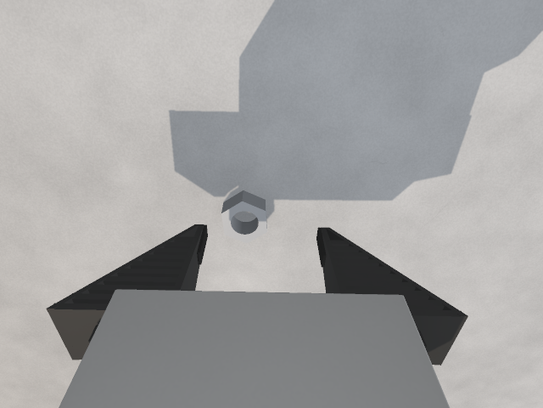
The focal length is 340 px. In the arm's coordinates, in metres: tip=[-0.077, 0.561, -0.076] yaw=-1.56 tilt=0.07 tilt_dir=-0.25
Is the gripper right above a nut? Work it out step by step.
Nut: pixel (241, 227)
Spot straight below the gripper: (262, 220)
Gap right in the picture ≈ -0.009 m
Gap up in the picture ≈ -0.007 m
Picture right, in the arm's axes = (cos(yaw), sin(yaw)) = (cos(-1.56), sin(-1.56)) = (0.011, -1.000)
Picture up, in the arm's axes = (-sin(yaw), cos(yaw)) = (1.000, 0.011)
Move = gap right × picture right + gap up × picture up = -0.009 × (0.011, -1.000) + (-0.007) × (1.000, 0.011) = (-0.007, 0.009) m
New position = tip + move = (-0.077, 0.561) + (-0.007, 0.009) = (-0.084, 0.570) m
Length of the move = √((-0.007)² + 0.009²) = 0.011 m
Lined up (within 0.02 m)? 0.011 < 0.02, so yes
